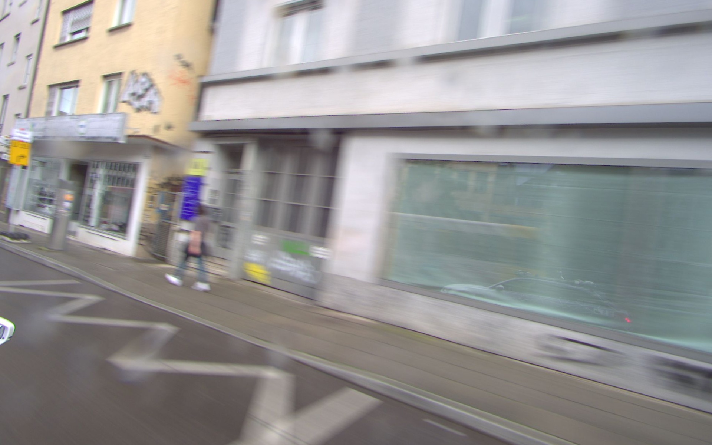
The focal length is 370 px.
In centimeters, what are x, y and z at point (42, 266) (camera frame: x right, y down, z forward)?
(-690, 71, 802)

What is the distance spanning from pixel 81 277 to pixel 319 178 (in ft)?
16.3

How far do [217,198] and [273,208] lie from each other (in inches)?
61.5

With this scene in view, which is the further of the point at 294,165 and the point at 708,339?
the point at 294,165

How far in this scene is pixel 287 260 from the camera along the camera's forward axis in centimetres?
765

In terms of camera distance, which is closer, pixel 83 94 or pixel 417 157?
pixel 417 157

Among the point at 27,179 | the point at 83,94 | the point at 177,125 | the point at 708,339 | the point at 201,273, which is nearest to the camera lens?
the point at 708,339

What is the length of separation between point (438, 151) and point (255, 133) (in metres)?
4.29

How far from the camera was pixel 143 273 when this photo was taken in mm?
8062

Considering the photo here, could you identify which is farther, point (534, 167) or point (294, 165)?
point (294, 165)

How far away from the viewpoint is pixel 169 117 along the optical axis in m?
10.6

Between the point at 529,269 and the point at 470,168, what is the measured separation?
66.3 inches

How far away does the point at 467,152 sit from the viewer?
5611mm

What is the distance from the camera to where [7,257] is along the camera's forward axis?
8563 millimetres

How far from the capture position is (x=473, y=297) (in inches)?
213

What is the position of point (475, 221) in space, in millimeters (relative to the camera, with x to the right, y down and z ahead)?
(1776, -150, 5520)

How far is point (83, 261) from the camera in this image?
8.47 metres

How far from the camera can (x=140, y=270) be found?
8.30 m

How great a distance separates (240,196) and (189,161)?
208 cm

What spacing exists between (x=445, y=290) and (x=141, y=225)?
29.1 ft

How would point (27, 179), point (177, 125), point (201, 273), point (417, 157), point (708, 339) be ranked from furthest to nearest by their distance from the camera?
point (27, 179)
point (177, 125)
point (201, 273)
point (417, 157)
point (708, 339)

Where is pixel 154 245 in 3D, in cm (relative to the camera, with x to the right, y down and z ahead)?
(-590, 36, 1061)

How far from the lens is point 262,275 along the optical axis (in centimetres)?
800
